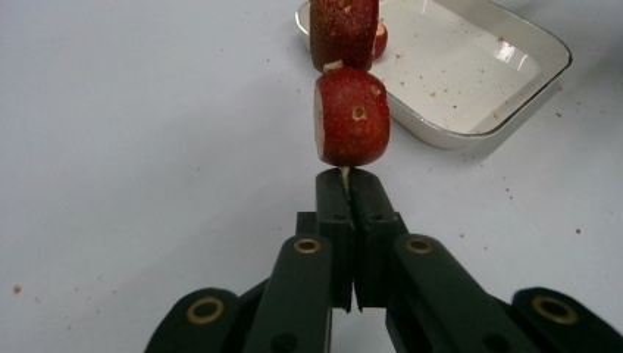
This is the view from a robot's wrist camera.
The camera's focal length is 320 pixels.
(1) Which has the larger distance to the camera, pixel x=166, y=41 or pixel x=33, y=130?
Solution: pixel x=166, y=41
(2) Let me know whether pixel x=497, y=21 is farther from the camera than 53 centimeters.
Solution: No.
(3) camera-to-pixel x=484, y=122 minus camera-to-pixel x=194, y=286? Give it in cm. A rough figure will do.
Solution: 6
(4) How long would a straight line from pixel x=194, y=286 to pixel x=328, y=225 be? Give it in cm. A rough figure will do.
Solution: 8
